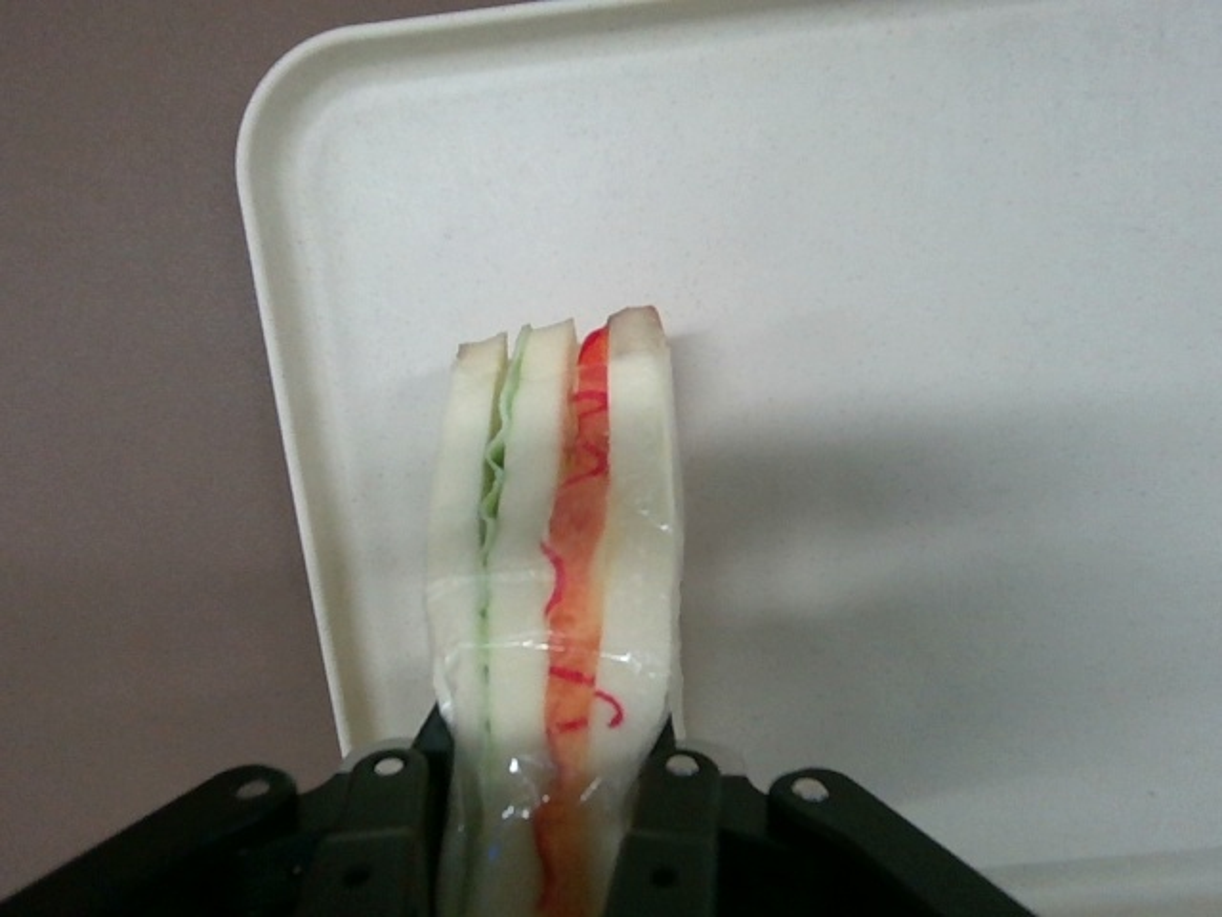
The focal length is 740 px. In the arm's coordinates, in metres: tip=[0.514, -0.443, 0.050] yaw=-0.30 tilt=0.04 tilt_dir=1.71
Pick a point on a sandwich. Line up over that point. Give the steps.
Sandwich: at (558, 612)
Where the gripper would land: (561, 705)
Error right in the picture: about 0.004 m
Error up in the picture: about 0.033 m
Picture right, in the arm's axes = (cos(yaw), sin(yaw)) = (cos(-0.30), sin(-0.30)) = (0.955, -0.296)
Picture up, in the arm's axes = (-sin(yaw), cos(yaw)) = (0.296, 0.955)
Move = error right * picture right + error up * picture up = 0.004 * (0.955, -0.296) + 0.033 * (0.296, 0.955) = (0.014, 0.030) m
Target = tip + move = (0.514, -0.443) + (0.014, 0.030) = (0.528, -0.413) m
Distance to move = sqrt(0.014^2 + 0.030^2) = 0.033 m
Lined up before the move (within 0.02 m)? 0.033 >= 0.02, so no
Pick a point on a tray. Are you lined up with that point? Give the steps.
Tray: at (917, 287)
Where the gripper would land: (561, 705)
Error right in the picture: about 0.091 m
Error up in the picture: about 0.094 m
Picture right, in the arm's axes = (cos(yaw), sin(yaw)) = (cos(-0.30), sin(-0.30)) = (0.955, -0.296)
Picture up, in the arm's axes = (-sin(yaw), cos(yaw)) = (0.296, 0.955)
Move = error right * picture right + error up * picture up = 0.091 * (0.955, -0.296) + 0.094 * (0.296, 0.955) = (0.115, 0.063) m
Target = tip + move = (0.514, -0.443) + (0.115, 0.063) = (0.629, -0.380) m
Distance to move = sqrt(0.115^2 + 0.063^2) = 0.131 m
Lined up (within 0.02 m)? 0.131 >= 0.02, so no
